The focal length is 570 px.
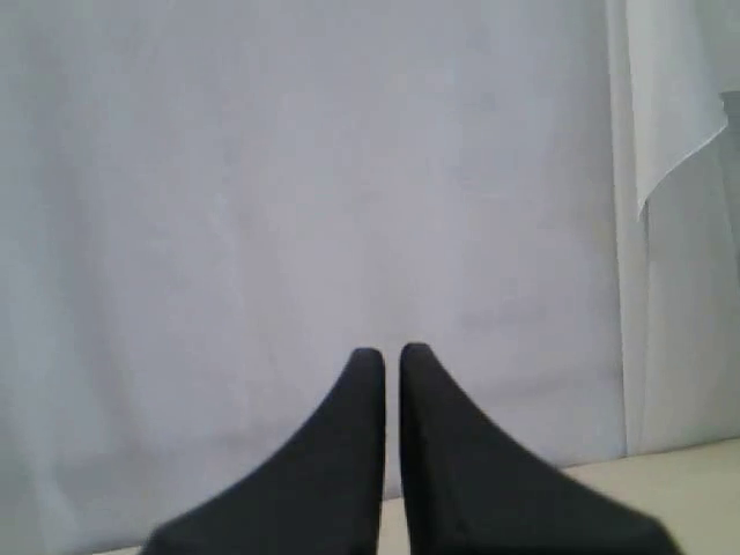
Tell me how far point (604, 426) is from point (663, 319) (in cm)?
15.6

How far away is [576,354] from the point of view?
0.731 m

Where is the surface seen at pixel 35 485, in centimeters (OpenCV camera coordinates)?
(-41.0, 28.3, 70.6)

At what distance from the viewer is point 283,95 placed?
0.686 m

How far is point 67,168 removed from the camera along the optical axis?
0.678m

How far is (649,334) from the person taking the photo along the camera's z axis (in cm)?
72.9

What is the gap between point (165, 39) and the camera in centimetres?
67.4

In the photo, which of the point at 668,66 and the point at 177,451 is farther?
the point at 177,451

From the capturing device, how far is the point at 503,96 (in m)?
0.703

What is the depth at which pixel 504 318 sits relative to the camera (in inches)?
28.42

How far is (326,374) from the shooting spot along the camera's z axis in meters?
0.714

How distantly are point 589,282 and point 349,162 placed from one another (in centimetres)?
33.8

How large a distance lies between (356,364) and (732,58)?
2.481ft

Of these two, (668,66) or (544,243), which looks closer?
(668,66)

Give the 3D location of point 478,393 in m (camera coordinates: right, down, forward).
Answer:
(0.139, 0.177, 0.728)

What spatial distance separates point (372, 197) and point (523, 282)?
218mm

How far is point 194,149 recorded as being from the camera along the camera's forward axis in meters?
0.685

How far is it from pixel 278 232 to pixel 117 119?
0.229m

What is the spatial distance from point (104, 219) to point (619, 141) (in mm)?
631

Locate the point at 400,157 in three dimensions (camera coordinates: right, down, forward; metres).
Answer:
(0.039, -0.119, 0.699)

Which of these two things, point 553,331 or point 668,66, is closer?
point 668,66
